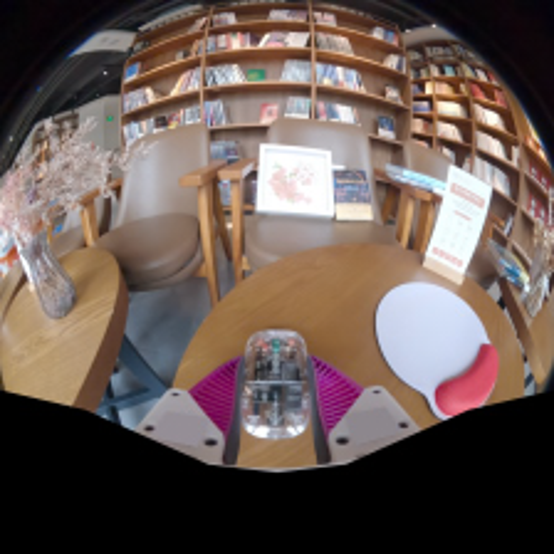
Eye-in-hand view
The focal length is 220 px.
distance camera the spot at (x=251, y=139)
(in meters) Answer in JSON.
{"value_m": 1.675}
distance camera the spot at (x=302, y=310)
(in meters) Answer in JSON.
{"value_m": 0.286}
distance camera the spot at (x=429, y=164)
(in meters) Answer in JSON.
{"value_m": 0.777}
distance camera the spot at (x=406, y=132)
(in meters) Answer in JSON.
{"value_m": 1.346}
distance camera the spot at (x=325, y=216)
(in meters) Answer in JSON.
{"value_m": 0.788}
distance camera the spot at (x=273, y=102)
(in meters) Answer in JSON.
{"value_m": 1.464}
